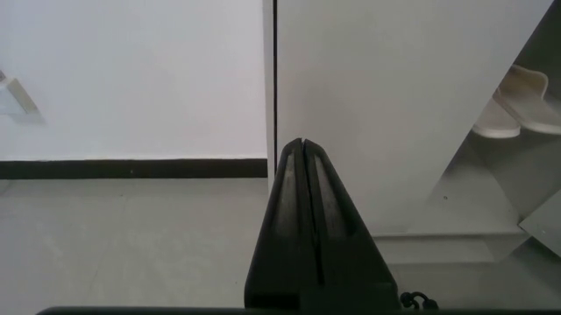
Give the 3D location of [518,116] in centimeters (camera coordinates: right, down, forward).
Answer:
(34.7, -6.3, 41.5)

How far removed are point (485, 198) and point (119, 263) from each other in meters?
0.782

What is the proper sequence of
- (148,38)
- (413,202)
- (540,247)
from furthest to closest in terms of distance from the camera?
(540,247) > (148,38) > (413,202)

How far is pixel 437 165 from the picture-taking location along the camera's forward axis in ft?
1.271

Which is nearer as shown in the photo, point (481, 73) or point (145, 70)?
point (481, 73)

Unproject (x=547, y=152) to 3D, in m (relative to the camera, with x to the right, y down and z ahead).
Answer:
(0.470, -0.013, 0.502)

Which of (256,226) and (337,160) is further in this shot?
(256,226)

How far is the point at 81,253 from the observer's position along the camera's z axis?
25.34 inches

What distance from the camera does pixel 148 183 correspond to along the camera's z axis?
0.773m

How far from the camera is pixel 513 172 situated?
574mm

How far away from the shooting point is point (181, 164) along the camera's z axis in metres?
0.746

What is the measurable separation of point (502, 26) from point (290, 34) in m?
0.190

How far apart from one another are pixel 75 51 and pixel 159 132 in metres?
0.222

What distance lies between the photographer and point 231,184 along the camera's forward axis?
768 mm

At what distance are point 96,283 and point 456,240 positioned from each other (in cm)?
77.6

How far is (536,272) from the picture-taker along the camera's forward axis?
2.019 feet

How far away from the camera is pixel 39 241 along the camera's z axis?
2.179 feet

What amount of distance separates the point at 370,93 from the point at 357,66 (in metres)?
0.035

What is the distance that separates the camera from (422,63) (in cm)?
27.7

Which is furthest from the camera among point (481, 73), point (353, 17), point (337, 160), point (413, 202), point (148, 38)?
point (148, 38)

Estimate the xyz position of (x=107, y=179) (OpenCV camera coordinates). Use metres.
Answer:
(-0.466, 0.053, 0.780)

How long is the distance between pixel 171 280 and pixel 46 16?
1.789 feet
